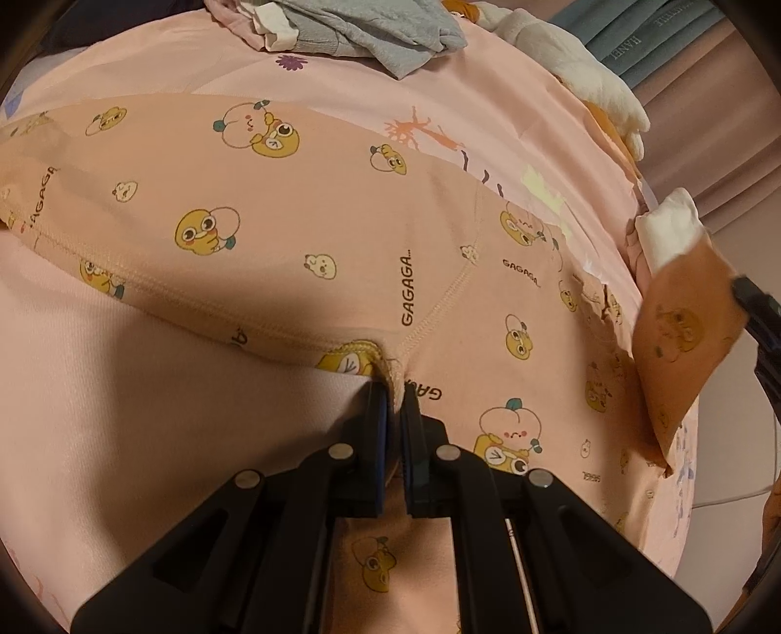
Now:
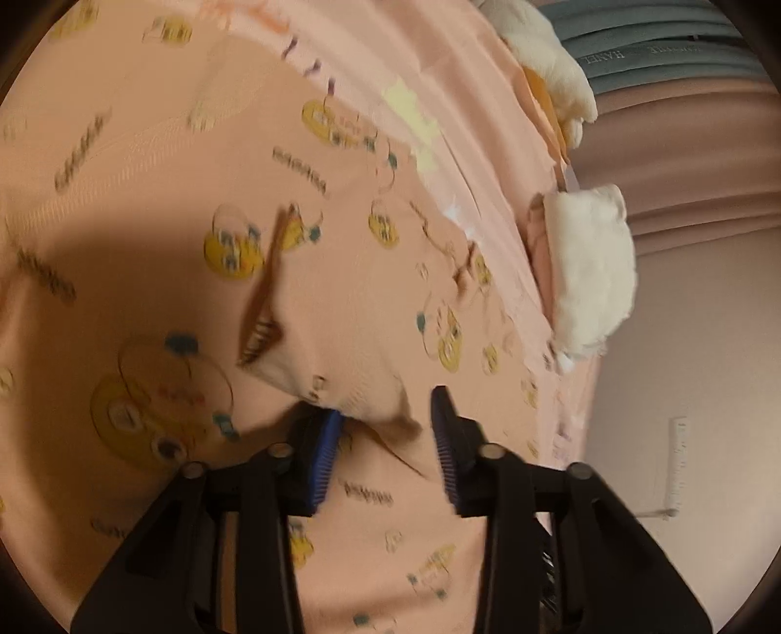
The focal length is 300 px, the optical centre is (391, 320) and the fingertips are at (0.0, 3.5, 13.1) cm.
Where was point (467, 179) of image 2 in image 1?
[586, 232]
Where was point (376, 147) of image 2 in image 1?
[545, 237]
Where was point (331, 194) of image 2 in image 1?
[541, 284]
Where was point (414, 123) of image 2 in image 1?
[548, 200]
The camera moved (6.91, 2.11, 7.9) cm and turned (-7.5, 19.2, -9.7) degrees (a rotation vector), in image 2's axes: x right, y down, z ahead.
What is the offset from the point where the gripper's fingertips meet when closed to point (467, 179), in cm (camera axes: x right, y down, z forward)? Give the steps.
Match in image 1: (586, 232)
Lens distortion: too large to triangulate
Depth ≈ 25.8 cm
Right of the camera ≈ 7.3 cm
Down from the camera ≈ -13.5 cm
From the fingertips = (right, down, depth) - fingertips = (7.3, -13.5, 25.8) - (0.0, 3.5, 13.1) = (7.3, -17.0, 12.7) cm
Between the fingers? no
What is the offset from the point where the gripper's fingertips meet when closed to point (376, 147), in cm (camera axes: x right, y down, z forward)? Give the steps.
Match in image 1: (545, 237)
Lens distortion: too large to triangulate
Depth ≈ 16.0 cm
Right of the camera ≈ -0.9 cm
Down from the camera ≈ -10.5 cm
From the fingertips = (right, down, depth) - fingertips = (-0.9, -10.5, 16.0) - (0.0, 3.5, 13.1) = (-0.9, -14.0, 2.9) cm
Between the fingers? no
